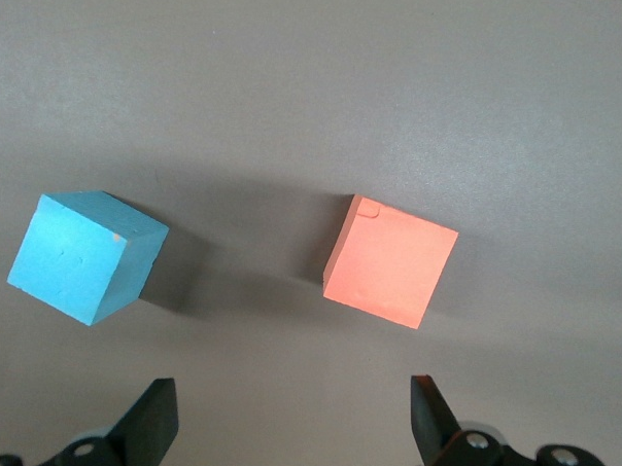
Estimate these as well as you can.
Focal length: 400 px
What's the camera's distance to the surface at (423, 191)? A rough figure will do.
Approximately 28 centimeters

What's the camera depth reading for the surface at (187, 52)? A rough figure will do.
Approximately 28 centimeters

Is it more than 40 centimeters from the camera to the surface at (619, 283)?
Nope

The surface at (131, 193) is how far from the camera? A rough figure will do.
Approximately 29 centimeters

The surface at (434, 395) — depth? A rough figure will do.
Approximately 13 centimeters

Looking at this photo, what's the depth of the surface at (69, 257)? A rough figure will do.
Approximately 24 centimeters

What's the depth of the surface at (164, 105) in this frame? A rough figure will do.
Approximately 28 centimeters

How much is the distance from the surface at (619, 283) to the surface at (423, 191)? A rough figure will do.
Approximately 15 centimeters

